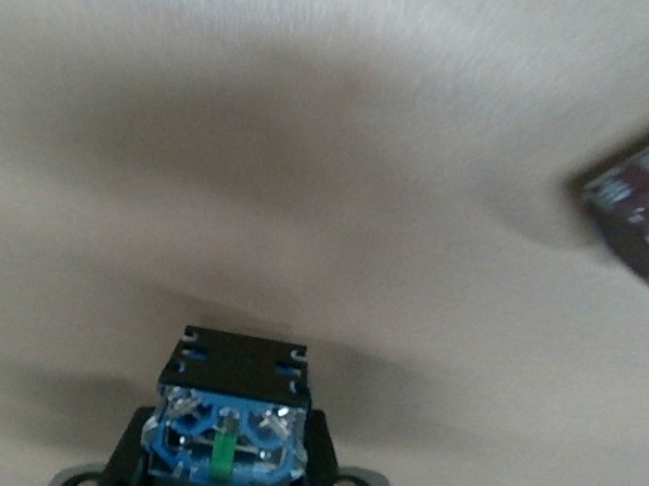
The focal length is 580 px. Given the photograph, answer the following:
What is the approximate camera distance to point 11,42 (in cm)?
13.5

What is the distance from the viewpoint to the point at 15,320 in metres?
0.16

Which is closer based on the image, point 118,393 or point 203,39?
point 203,39

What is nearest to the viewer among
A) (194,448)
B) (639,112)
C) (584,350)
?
(194,448)

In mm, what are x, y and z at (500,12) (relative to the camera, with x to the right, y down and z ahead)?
(42, -55, 140)

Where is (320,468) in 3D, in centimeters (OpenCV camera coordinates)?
(-0.1, 5.0, 12.8)

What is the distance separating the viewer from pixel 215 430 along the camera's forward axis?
12.8cm

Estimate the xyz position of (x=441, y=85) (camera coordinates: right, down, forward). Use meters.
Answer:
(0.029, -0.039, 0.145)

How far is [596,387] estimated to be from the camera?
0.18m

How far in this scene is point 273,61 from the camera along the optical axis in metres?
0.14

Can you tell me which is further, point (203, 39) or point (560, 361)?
point (560, 361)

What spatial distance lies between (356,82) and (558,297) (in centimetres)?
8.2

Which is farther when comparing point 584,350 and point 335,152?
point 584,350

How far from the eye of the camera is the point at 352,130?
0.482 ft

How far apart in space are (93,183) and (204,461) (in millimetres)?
76

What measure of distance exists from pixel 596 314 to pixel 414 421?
6.0 cm

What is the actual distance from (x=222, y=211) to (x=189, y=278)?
0.02 meters

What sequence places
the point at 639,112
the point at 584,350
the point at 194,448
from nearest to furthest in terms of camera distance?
the point at 194,448
the point at 639,112
the point at 584,350

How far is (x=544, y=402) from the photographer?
17.6 cm

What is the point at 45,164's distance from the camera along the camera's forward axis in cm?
14.4

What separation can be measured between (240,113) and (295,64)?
18mm

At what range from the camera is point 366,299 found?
0.16 m

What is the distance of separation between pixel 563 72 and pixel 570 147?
0.02m
